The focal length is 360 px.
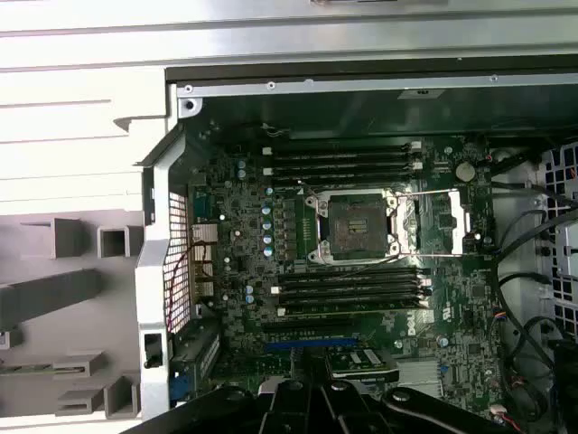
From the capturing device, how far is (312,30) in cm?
38.7

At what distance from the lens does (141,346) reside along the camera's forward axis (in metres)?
0.21

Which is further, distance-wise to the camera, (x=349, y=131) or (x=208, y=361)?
(x=349, y=131)

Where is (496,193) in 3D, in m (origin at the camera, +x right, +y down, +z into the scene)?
(0.226, -0.031, 0.386)

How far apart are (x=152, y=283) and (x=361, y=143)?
250mm

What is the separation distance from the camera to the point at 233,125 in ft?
0.99

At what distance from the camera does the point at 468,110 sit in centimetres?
28.3

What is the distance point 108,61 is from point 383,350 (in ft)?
1.38

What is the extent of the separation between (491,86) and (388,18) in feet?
0.72

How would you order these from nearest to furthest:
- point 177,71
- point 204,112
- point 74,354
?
point 177,71 → point 204,112 → point 74,354

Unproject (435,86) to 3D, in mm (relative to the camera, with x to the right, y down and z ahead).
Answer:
(91, -83, 218)

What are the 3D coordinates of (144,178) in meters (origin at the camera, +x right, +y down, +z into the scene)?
(-0.091, -0.028, 0.227)

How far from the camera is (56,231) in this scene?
335 mm

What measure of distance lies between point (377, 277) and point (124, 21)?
15.07 inches

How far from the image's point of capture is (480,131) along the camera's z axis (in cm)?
36.1

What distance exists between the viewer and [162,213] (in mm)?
226

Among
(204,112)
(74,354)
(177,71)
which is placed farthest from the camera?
(74,354)

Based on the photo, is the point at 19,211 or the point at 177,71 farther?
the point at 19,211

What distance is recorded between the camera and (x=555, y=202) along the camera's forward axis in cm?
36.7

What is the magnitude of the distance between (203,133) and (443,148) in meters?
0.25

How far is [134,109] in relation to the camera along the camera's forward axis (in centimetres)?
21.3

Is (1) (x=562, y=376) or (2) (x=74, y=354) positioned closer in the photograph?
(1) (x=562, y=376)

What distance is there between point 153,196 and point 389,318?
0.26 m
